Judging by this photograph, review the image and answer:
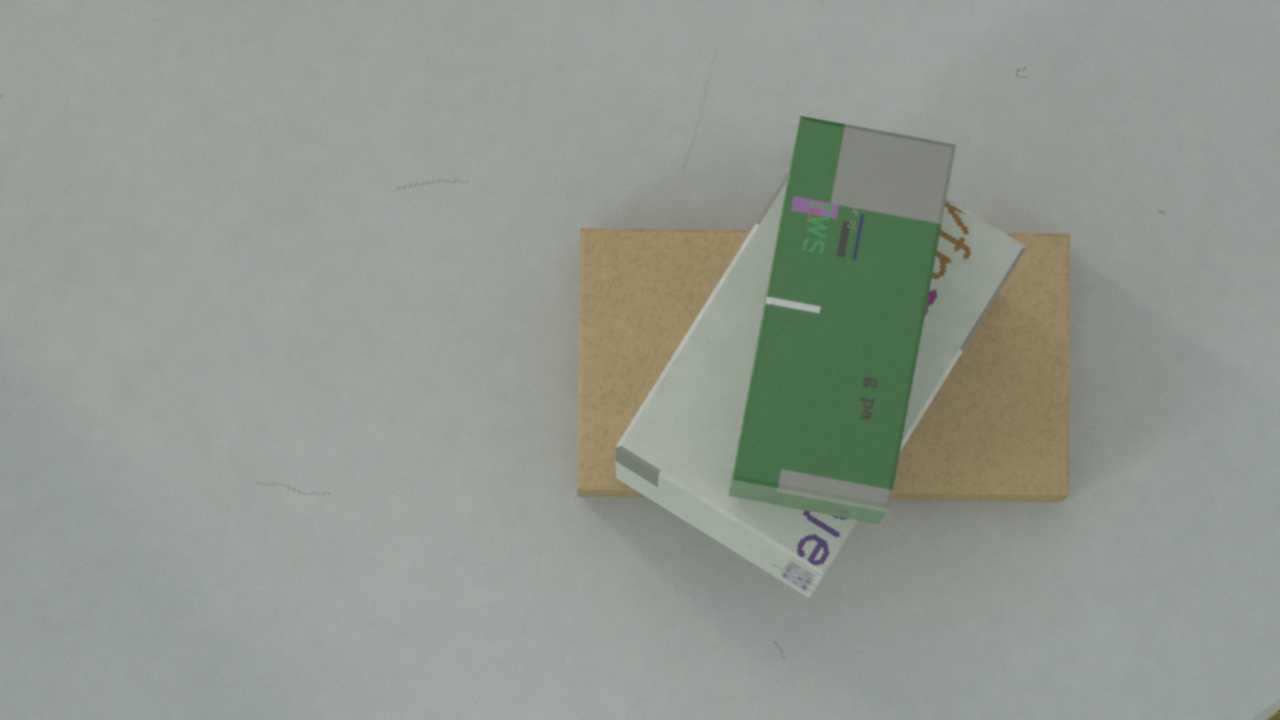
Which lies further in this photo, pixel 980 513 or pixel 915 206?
pixel 980 513

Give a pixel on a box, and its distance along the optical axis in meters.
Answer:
(842, 320), 0.910 meters

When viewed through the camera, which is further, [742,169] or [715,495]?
[742,169]

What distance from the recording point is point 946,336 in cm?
95.0

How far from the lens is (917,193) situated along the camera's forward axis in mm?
912

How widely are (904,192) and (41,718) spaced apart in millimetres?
239

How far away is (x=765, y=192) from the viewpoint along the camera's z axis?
1047mm

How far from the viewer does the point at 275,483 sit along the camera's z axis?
3.412 feet

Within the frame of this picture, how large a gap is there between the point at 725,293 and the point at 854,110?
0.362 feet

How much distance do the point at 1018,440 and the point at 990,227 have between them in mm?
82

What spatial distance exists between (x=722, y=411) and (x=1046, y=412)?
10.1 centimetres

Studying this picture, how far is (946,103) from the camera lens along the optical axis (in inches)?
41.30

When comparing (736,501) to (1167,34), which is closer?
(736,501)

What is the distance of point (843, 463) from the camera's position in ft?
2.976

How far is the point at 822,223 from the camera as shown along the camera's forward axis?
912 millimetres

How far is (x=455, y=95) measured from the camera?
1049mm

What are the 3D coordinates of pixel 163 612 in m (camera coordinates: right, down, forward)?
(-0.101, 0.053, 1.037)

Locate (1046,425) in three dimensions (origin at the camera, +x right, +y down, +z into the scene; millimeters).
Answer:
(85, 14, 1022)
